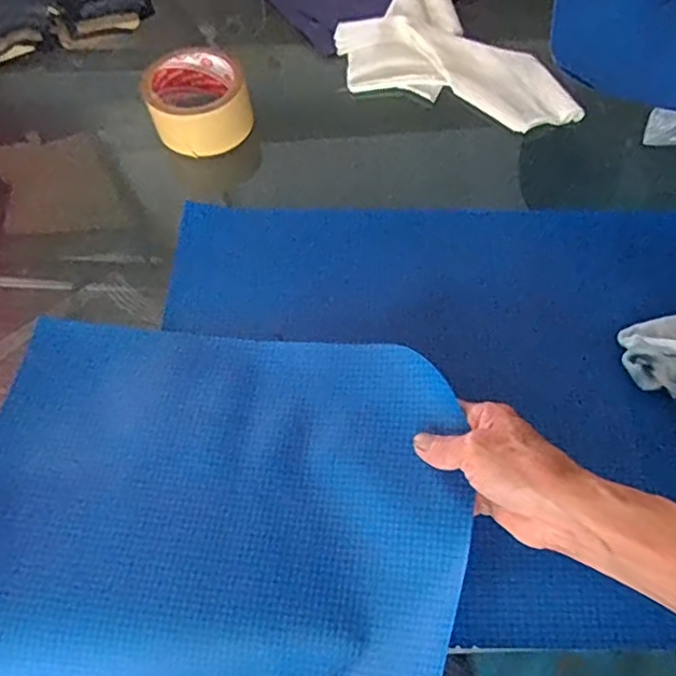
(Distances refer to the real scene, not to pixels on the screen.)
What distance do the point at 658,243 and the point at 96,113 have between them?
0.61m

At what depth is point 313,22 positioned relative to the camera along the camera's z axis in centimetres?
68.8

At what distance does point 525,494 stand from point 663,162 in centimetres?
37.6

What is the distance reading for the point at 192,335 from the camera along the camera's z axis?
0.51m

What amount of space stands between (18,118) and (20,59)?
6.4 centimetres

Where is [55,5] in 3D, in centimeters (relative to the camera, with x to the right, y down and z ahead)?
(-27.4, -32.3, 66.2)

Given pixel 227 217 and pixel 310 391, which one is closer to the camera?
pixel 310 391

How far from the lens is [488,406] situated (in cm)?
40.5

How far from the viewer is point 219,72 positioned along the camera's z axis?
620 millimetres

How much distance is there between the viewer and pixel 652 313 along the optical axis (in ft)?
1.66

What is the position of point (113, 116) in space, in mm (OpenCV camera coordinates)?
(-253, -249, 755)

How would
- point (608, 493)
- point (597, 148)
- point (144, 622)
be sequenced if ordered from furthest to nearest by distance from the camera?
point (597, 148) > point (144, 622) > point (608, 493)

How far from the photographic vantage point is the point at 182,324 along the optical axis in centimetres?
51.1

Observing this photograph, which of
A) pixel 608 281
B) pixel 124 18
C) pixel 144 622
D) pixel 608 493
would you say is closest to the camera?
pixel 608 493

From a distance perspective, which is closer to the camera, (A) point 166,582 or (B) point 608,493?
(B) point 608,493

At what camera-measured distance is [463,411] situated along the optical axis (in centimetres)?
41.2

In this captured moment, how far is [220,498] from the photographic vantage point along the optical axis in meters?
0.48

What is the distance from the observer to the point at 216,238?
1.784ft

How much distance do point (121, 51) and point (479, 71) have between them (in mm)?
380

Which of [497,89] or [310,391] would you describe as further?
[497,89]

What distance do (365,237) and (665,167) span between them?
11.09 inches

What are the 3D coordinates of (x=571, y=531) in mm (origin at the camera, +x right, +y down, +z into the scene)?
(134, 111, 341)

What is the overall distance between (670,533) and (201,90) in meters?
0.57
